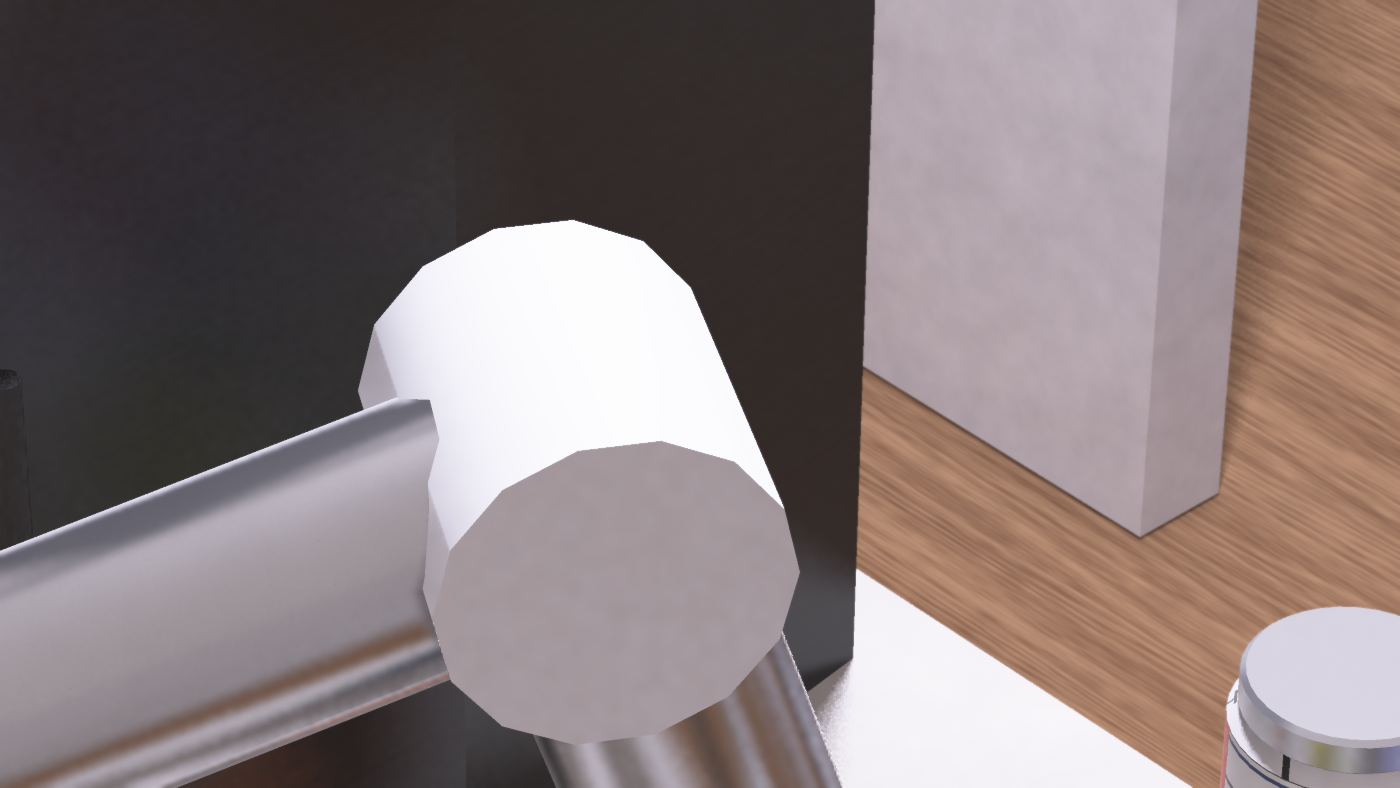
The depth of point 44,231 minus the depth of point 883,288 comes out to -2.23 m.
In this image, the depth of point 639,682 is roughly 1.54 m.
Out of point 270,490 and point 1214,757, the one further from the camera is point 1214,757.
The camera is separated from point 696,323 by 1.58 m.
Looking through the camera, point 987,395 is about 3.86 m away.
